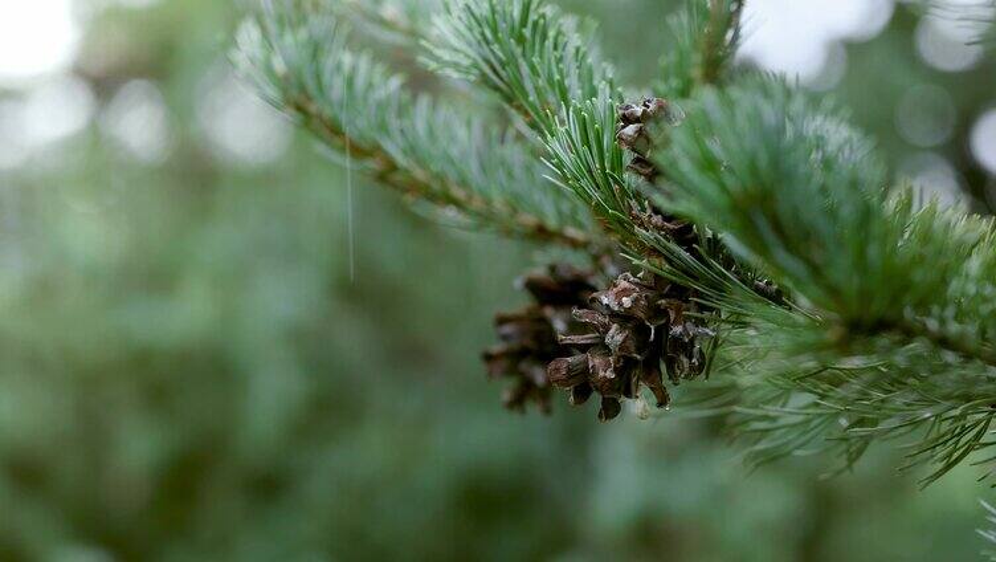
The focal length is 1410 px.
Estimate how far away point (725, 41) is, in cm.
46.1
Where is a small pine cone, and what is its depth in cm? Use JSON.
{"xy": [629, 343], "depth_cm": 37.3}
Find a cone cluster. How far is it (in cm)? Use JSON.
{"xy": [537, 334], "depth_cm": 47.7}
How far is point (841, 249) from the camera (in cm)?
30.8
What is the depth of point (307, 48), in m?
0.466
